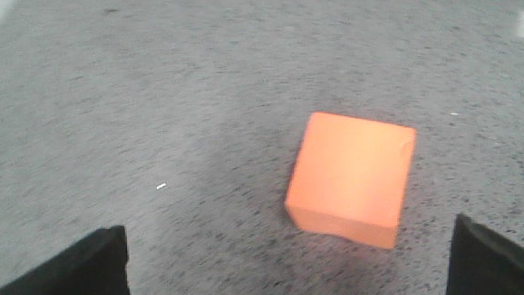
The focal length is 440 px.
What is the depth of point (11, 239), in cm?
34.1
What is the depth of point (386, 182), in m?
0.246
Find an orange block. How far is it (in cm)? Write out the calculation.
Location: (352, 167)
Opposite edges: (337, 234), (360, 119)
Size in pixels = √((360 - 337)² + (234 - 119)²) = 117 px
Physical size ≈ 7.2 cm
Distance = focal length × physical size / size in pixels = 440 × 7.2 / 117 = 27.1 cm
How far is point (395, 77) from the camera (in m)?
0.336
